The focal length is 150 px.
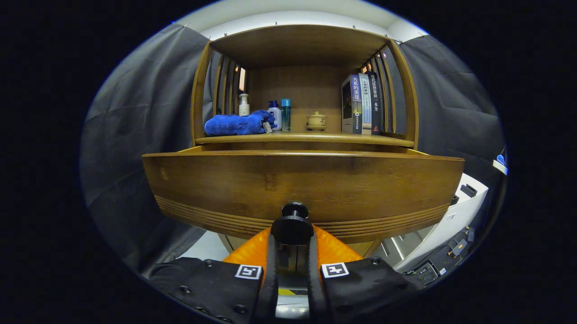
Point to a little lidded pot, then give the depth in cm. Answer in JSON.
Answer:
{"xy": [316, 120], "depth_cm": 53.5}

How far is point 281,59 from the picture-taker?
0.466 metres

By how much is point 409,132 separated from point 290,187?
1.139 feet

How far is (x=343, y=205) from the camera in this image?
0.149m

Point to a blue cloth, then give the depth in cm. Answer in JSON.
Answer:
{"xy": [237, 124], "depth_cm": 33.3}

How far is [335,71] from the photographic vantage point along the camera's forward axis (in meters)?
0.525

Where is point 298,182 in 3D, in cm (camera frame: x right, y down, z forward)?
(0.7, 1.7, 14.5)

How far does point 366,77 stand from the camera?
367 mm

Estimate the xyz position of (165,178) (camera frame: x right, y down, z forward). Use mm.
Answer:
(-202, 19, 170)

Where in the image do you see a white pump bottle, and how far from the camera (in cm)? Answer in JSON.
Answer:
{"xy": [243, 105], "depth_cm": 53.5}

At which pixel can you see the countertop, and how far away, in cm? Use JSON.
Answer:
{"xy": [307, 138], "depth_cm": 29.8}

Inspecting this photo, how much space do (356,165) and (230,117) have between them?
0.339 m

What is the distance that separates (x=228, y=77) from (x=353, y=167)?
0.572m

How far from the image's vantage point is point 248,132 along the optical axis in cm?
34.3

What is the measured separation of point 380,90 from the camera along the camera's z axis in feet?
1.222

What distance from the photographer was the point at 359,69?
19.42 inches

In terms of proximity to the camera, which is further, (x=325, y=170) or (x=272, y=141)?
(x=272, y=141)

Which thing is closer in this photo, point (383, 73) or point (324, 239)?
point (324, 239)

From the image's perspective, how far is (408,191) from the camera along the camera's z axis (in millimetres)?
137

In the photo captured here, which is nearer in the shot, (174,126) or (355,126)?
(355,126)

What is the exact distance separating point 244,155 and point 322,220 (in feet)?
0.388
